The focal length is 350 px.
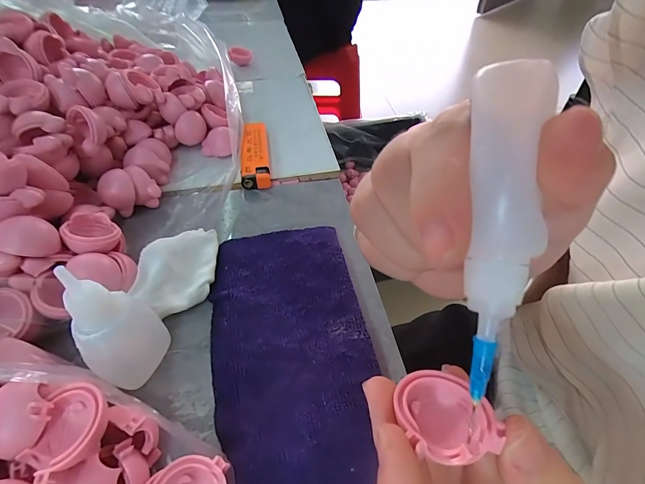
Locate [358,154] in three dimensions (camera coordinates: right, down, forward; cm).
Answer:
(12.3, -30.0, 118.2)

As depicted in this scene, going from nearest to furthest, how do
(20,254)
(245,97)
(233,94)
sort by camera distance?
(20,254) < (233,94) < (245,97)

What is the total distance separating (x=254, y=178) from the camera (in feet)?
0.891

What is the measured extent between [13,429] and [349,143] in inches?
44.13

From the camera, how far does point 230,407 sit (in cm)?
16.6

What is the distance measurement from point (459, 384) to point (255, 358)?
0.105 meters

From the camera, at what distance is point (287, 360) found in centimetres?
18.2

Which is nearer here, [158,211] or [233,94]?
[158,211]

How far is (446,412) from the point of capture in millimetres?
115

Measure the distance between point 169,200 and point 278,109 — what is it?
16.8 cm

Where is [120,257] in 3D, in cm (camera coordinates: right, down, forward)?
(-12.0, 0.9, 20.5)

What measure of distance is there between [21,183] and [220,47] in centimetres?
29.9

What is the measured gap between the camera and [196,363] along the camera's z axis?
0.617 feet

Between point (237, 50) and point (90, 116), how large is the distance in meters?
0.248

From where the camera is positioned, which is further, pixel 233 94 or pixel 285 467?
pixel 233 94

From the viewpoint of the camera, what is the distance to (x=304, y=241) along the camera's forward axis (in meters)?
0.237

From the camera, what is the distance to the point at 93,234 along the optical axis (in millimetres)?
213

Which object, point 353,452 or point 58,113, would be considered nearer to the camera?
point 353,452

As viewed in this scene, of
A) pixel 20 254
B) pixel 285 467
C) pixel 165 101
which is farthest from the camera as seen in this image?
pixel 165 101

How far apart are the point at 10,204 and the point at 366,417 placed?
21.0 centimetres

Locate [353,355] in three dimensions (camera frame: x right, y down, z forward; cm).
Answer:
(1.6, 6.0, 18.3)

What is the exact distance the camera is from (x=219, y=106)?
0.318 m

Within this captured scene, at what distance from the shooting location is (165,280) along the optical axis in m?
0.204
